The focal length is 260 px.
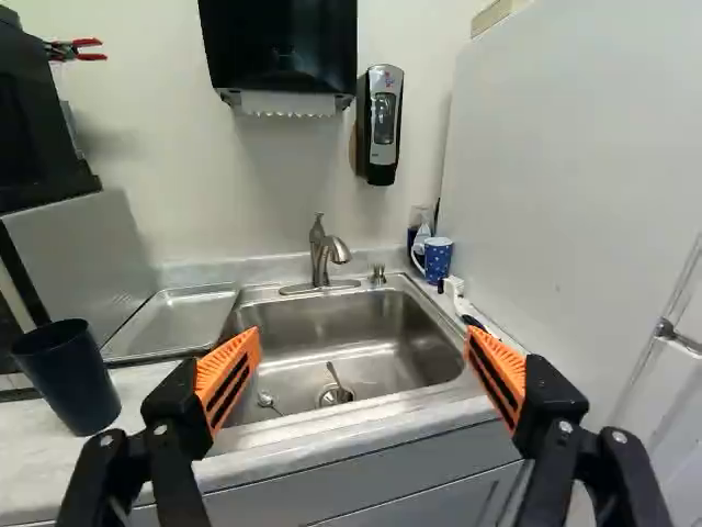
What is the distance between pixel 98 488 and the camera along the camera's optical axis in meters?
0.083

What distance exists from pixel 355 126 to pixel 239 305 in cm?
62.9

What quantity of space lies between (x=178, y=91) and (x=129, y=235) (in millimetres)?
388

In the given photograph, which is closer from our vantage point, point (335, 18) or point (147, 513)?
point (147, 513)

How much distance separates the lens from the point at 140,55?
0.610 metres

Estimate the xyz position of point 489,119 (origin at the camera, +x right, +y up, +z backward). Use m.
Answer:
(0.309, 0.373, -0.623)

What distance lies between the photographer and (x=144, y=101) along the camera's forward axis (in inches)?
25.51

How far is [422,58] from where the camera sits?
2.468 feet

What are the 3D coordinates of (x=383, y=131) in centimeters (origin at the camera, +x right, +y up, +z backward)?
(6.2, 39.5, -71.9)

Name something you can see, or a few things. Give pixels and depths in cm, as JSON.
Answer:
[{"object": "blue patterned mug", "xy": [438, 260], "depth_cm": 82.1}, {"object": "towel dispenser", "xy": [280, 49], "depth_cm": 50.0}, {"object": "dark blue cup", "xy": [69, 379], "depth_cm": 35.6}, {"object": "shallow metal tray", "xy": [181, 318], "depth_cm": 69.4}, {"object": "steel sink", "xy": [422, 342], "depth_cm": 74.6}, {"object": "faucet", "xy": [320, 256], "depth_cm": 76.1}]

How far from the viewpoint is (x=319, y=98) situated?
57.5 centimetres

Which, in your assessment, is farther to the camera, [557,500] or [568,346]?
[568,346]

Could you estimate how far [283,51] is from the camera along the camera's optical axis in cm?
50.1

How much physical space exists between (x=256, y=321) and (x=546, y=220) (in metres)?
0.765

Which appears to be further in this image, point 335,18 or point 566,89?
point 335,18

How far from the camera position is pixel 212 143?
2.358 feet

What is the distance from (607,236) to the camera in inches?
15.73

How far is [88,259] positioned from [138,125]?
38.1 centimetres
